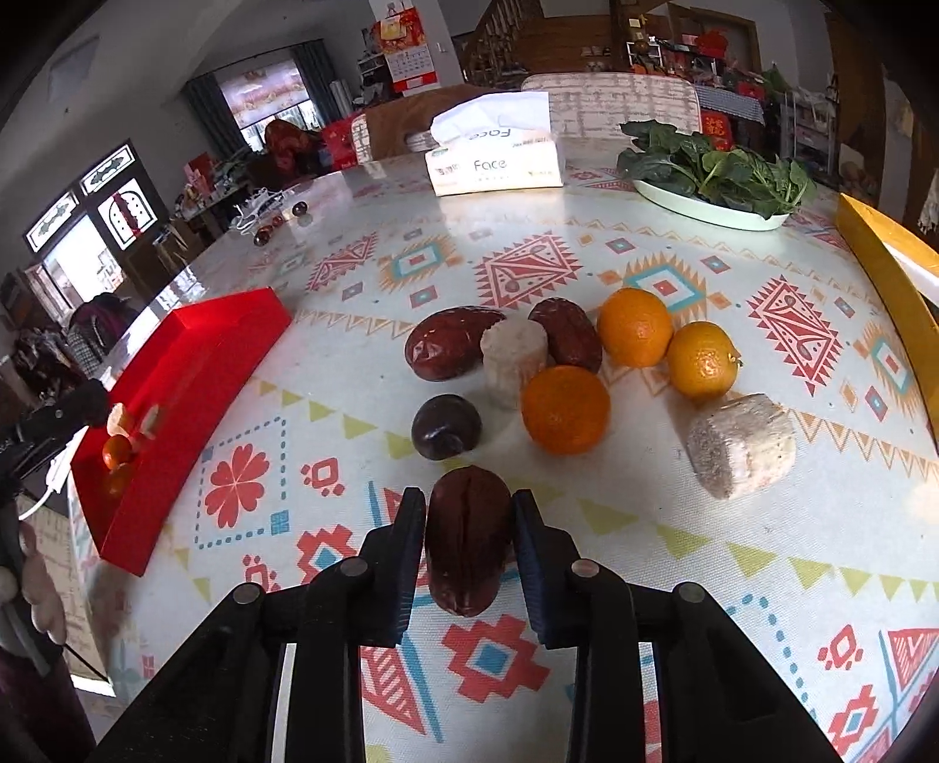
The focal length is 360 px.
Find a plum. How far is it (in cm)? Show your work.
Position in the image: (446, 425)
Opposite edges: (410, 438), (479, 414)
Size in the image = sqrt((479 - 410)^2 + (438 - 414)^2) = 73 px
Physical size: about 2.9 cm
Distance from the camera = focal length * physical size / size in the image = 360 * 2.9 / 73 = 14.3 cm
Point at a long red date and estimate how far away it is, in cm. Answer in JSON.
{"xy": [466, 537], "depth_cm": 10.2}
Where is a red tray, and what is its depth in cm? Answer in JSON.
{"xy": [193, 352], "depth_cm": 29.6}
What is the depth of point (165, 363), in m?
0.314
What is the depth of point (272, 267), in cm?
37.5
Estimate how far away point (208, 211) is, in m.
3.007
